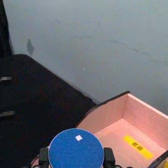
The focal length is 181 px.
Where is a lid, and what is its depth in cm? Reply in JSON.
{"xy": [75, 153], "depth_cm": 15.1}
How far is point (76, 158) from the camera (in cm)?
14.9
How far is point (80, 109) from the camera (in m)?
0.491
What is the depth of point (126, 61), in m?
0.377
